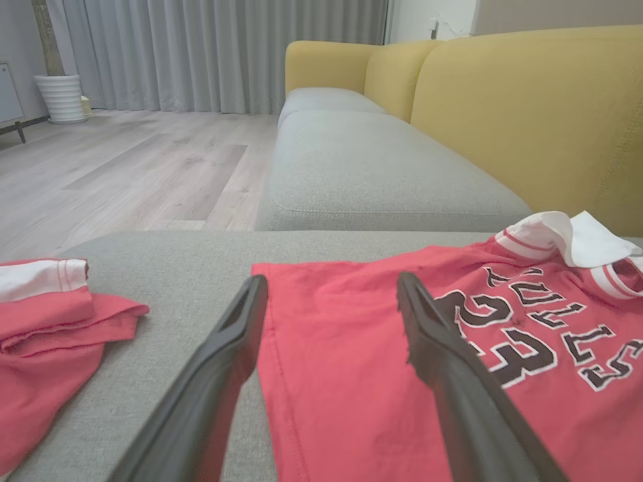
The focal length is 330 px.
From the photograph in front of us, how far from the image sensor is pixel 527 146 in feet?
2.42

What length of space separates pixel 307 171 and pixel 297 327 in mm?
500

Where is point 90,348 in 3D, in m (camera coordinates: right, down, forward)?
(-0.161, 0.075, 0.225)

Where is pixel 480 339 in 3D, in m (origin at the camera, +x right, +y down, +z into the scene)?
(0.124, 0.077, 0.247)

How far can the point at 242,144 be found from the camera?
235.4 centimetres

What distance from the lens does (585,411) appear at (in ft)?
0.62

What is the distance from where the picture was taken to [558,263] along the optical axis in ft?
1.09

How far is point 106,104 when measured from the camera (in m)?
3.48

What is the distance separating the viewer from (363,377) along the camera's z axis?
21.8 centimetres

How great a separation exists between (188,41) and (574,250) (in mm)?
3844

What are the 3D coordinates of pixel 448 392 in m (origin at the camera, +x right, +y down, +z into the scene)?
(0.027, 0.033, 0.068)

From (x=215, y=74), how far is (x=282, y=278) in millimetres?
3709

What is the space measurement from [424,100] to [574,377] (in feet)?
4.49

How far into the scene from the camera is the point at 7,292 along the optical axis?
226 mm

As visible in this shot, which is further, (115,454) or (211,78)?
(211,78)

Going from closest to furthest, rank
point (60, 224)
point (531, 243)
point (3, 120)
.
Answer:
point (531, 243), point (60, 224), point (3, 120)

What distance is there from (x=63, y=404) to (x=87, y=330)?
2.01 inches

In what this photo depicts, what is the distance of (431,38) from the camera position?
211.7 cm

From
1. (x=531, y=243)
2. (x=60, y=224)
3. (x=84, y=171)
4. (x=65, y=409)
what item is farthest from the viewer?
(x=84, y=171)

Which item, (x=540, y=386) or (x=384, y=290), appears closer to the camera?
(x=540, y=386)

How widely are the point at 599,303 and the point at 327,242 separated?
0.935ft

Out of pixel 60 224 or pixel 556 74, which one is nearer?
pixel 556 74

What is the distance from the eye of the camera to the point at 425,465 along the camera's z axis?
17.1cm
